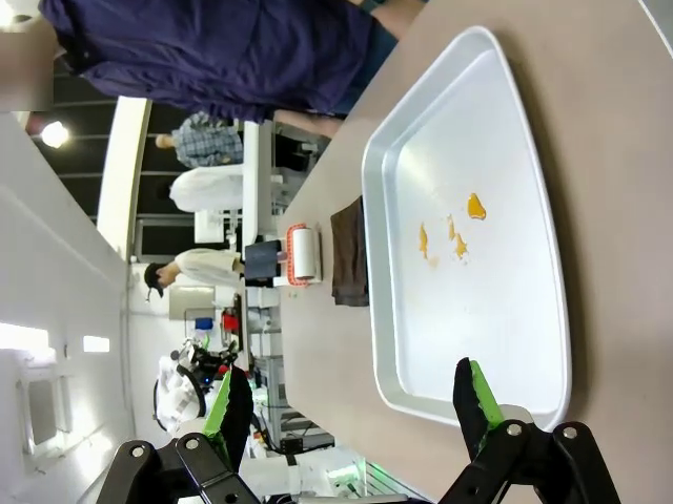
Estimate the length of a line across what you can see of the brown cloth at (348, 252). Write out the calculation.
True span ≈ 16.6 cm
Endpoints: (346, 208), (351, 305)
Apparent span = √((351 - 346)² + (305 - 208)²) = 97 px
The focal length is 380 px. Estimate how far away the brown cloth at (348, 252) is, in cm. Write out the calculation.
Depth = focal length · true span / apparent span = 380 · 16.6 / 97 = 65.0 cm
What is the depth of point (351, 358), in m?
0.65
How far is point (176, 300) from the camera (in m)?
5.54
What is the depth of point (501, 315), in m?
0.31
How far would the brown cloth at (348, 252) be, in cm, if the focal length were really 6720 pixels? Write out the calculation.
Depth = focal length · true span / apparent span = 6720 · 16.6 / 97 = 1150.0 cm
